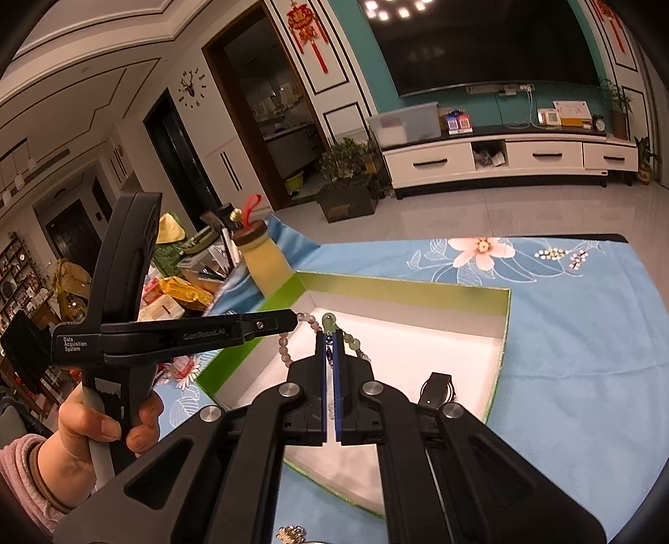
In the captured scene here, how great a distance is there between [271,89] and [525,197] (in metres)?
3.90

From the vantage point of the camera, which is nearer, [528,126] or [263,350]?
[263,350]

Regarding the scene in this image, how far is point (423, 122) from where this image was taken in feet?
4.46

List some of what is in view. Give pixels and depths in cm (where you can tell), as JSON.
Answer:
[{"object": "box", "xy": [402, 293], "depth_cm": 27.0}, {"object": "black watch", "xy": [437, 389], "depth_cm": 19.4}, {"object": "bracelet", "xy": [283, 341]}]

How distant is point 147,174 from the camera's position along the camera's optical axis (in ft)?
9.23

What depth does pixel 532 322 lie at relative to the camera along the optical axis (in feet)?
0.73

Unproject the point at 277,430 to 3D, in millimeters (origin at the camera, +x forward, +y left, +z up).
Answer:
(63, 15, -45)

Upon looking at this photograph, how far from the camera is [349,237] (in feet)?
5.24

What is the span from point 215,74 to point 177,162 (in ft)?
5.78

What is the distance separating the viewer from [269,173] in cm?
261.9

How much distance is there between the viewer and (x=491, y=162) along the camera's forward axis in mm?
1339

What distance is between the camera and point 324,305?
0.37 meters

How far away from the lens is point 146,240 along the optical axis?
120 millimetres

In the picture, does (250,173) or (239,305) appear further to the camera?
(250,173)

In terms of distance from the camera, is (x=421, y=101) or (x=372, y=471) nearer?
(x=372, y=471)

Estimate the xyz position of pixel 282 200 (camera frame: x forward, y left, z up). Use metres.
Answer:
(2.786, 0.546, 0.813)

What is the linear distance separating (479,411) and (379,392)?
0.18 m

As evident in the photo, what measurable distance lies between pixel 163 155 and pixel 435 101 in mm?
3626
